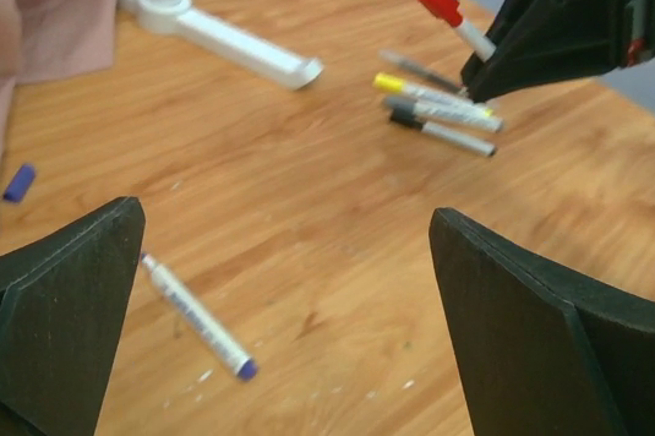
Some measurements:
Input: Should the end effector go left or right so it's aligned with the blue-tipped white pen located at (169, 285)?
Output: Left
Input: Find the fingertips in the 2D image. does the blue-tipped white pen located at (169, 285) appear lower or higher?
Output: Lower
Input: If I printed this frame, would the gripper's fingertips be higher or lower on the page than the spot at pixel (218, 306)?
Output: Higher
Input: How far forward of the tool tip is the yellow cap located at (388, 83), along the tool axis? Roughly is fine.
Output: Approx. 0.32 meters
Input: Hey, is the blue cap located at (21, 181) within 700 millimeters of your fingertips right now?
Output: Yep
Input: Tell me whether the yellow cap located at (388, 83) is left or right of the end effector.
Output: Right
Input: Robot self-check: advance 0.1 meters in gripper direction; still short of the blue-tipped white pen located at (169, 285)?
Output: Nope
